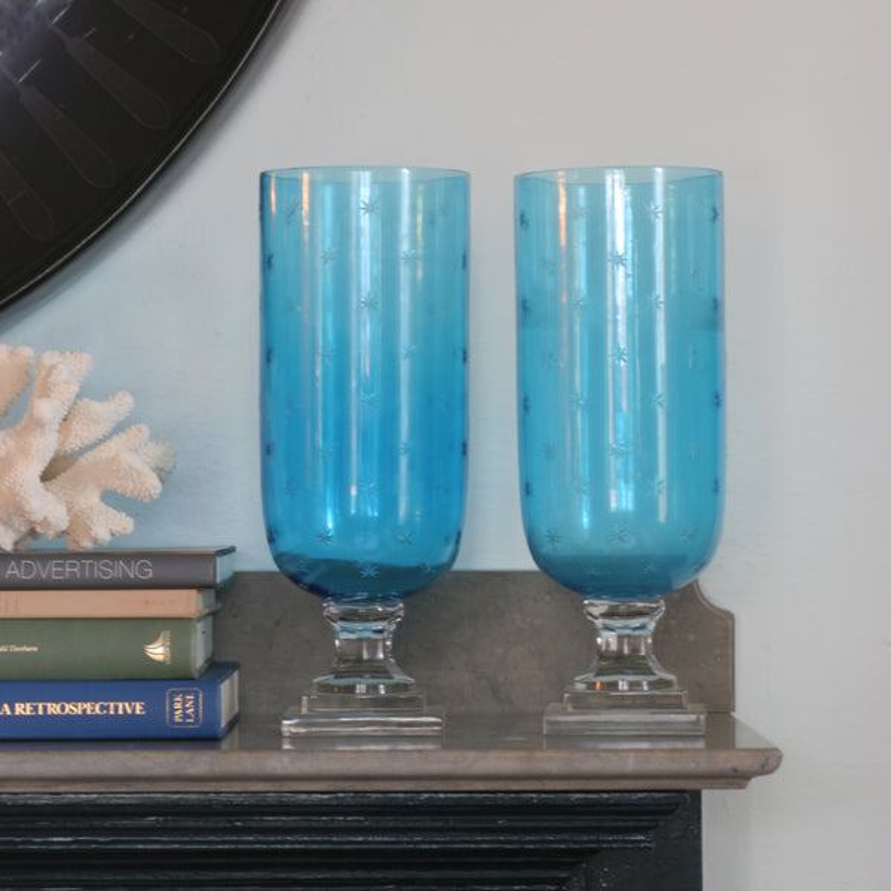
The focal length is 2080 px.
The tall blue glass vase seen at x=363, y=413: how long? No need to be exact.
=> 0.4 m.
0.1 m wide hole, the clear glass pedestal stem seen at x=363, y=680 pass or not
=> Yep.
Depth of the tall blue glass vase seen at x=363, y=413 from the viewer? No need to be exact.
=> 1.4 m.
